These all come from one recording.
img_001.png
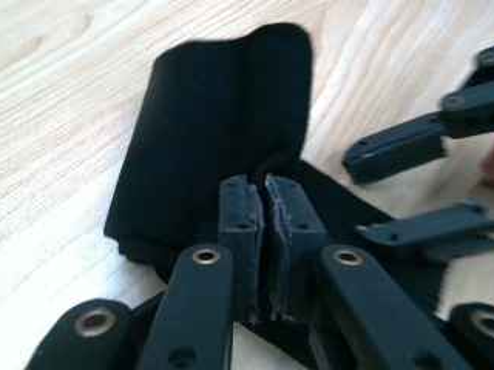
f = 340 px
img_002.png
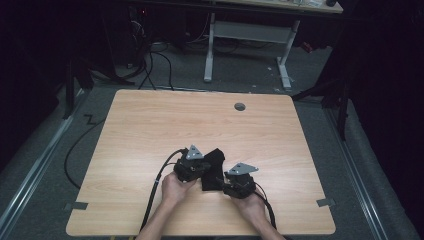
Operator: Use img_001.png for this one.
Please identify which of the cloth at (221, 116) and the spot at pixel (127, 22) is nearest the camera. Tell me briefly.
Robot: Looks like the cloth at (221, 116).
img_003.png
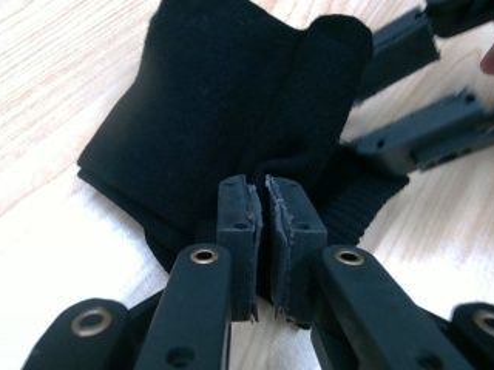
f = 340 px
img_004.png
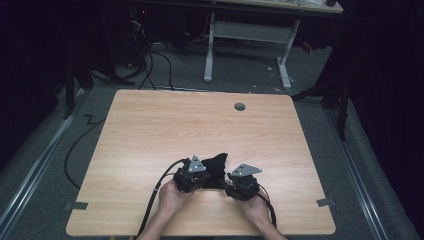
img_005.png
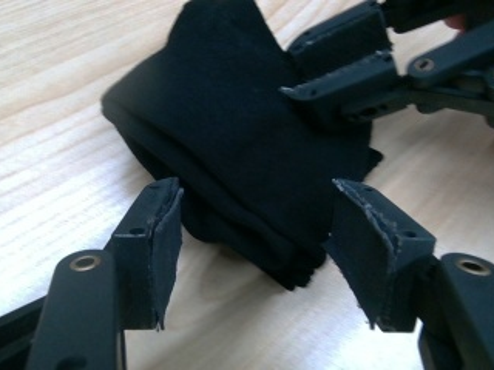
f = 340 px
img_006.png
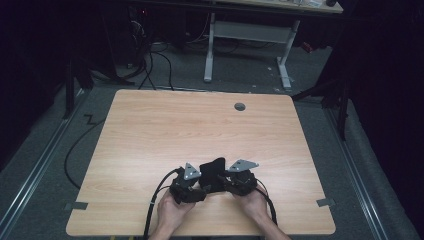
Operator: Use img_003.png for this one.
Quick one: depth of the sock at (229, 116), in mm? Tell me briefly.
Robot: About 98 mm from the camera.
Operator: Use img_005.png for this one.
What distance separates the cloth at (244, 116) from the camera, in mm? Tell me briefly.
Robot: Looks like 126 mm.
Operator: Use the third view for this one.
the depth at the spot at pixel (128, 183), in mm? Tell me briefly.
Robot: Estimated at 95 mm.
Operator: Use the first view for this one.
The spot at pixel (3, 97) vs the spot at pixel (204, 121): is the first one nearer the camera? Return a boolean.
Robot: false
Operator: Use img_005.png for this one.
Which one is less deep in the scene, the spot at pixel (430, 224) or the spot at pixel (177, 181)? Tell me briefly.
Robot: That would be the spot at pixel (177, 181).
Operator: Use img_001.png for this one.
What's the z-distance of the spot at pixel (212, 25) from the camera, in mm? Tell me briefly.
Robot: The camera is 210 mm from the spot at pixel (212, 25).
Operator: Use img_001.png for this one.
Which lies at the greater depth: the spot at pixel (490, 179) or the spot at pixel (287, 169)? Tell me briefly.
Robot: The spot at pixel (490, 179) is further away.
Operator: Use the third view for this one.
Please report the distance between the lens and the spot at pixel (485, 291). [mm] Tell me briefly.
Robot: Depth: 126 mm.
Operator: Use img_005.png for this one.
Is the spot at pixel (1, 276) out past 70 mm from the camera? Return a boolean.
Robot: true
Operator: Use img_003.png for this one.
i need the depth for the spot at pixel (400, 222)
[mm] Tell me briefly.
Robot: 136 mm, roughly.
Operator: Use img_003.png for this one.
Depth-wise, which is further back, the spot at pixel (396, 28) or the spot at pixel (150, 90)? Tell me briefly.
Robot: The spot at pixel (396, 28) is the more distant one.
